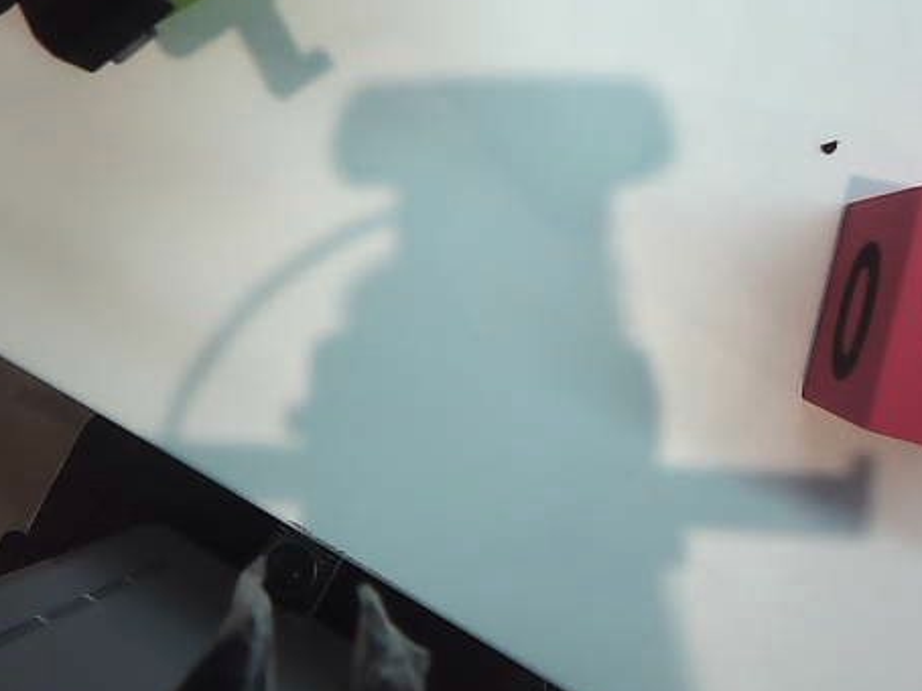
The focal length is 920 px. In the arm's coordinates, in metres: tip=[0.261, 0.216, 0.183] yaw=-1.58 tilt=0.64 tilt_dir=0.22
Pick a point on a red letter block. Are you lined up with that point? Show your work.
Red letter block: pixel (920, 356)
Going straight down, the gripper lands at: (462, 441)
Error right in the image ≈ 0.095 m
Error up in the image ≈ 0.026 m
Image right, in the arm's axes = (cos(yaw), sin(yaw)) = (cos(-1.58), sin(-1.58)) = (-0.009, -1.000)
Image up, in the arm's axes = (-sin(yaw), cos(yaw)) = (1.000, -0.009)
Move = error right * image right + error up * image up = 0.095 * (-0.009, -1.000) + 0.026 * (1.000, -0.009) = (0.025, -0.095) m
New position = tip + move = (0.261, 0.216) + (0.025, -0.095) = (0.286, 0.121) m
Distance to move = sqrt(0.025^2 + (-0.095)^2) = 0.098 m
Lined up (within 0.02 m)? 0.098 >= 0.02, so no
